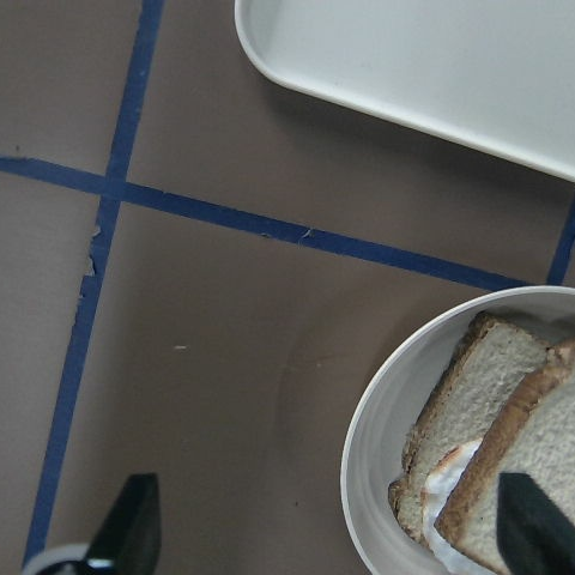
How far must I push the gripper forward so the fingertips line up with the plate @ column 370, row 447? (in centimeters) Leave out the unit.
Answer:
13.9
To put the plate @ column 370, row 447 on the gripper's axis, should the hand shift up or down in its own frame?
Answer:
down
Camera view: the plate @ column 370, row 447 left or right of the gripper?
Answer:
right
